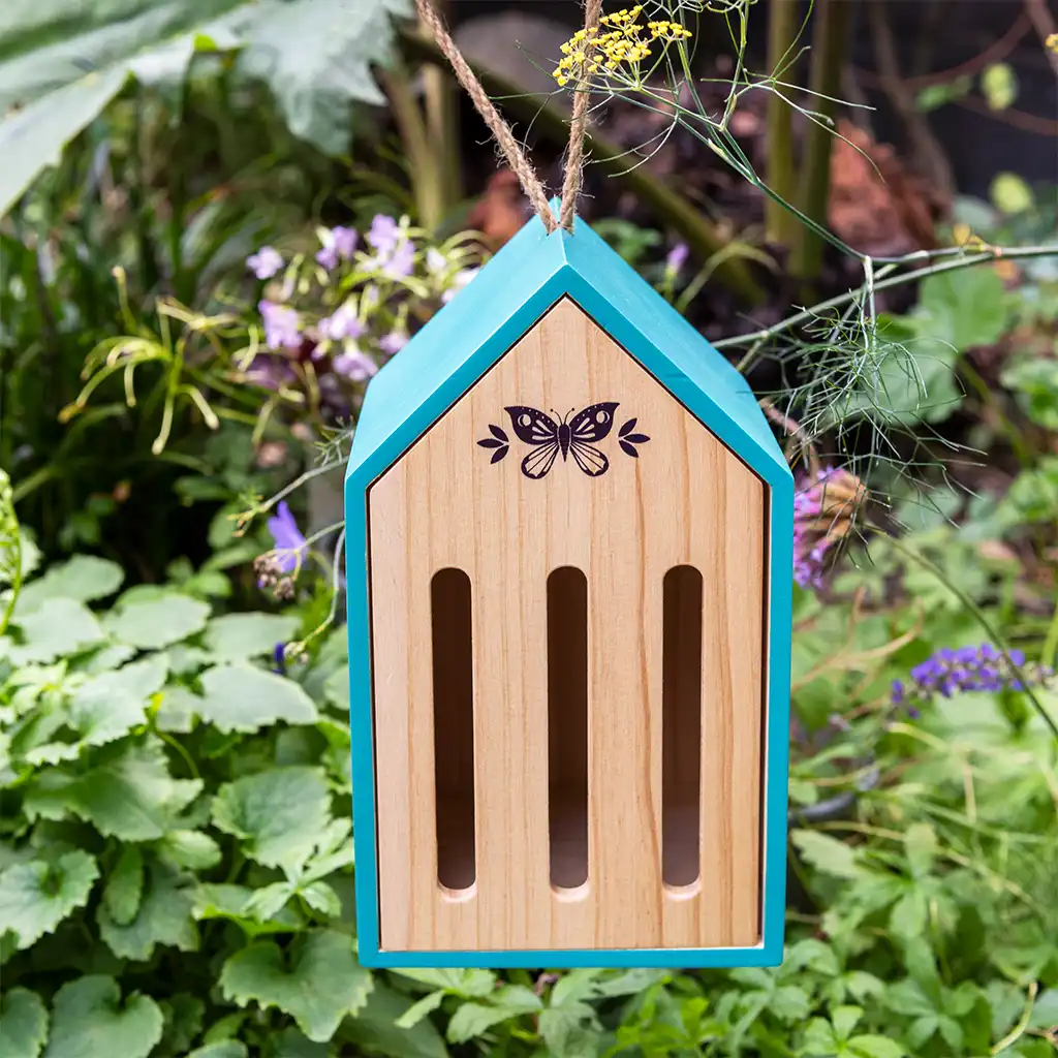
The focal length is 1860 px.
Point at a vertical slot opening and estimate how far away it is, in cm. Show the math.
Location: (452, 728)
Edge pixels: (448, 569), (455, 890)
Size in pixels = sqrt((455 - 448)^2 + (890 - 569)^2) = 321 px
Actual size ≈ 10.2 cm
Distance = focal length * actual size / size in pixels = 1860 * 10.2 / 321 = 59.1 cm
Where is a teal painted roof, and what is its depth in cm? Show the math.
Location: (519, 310)
Edge pixels: (372, 380), (712, 348)
Size in pixels = sqrt((712 - 372)^2 + (380 - 348)^2) = 342 px
Actual size ≈ 8.6 cm
Distance = focal length * actual size / size in pixels = 1860 * 8.6 / 342 = 46.8 cm
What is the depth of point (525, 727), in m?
0.490
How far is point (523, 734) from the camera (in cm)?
49.0
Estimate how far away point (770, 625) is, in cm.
47.8
